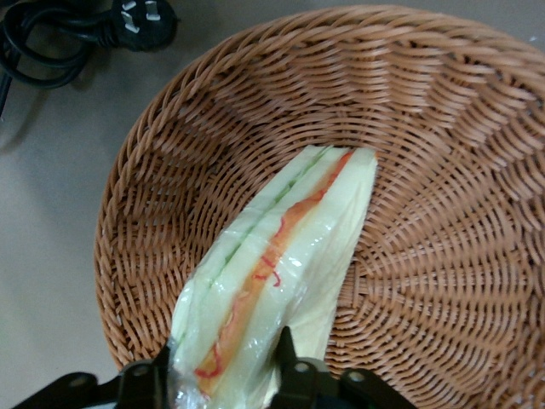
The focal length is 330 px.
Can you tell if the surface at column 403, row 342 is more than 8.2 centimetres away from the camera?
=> yes
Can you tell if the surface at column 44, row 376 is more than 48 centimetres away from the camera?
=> no
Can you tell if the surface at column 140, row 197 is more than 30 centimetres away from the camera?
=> no
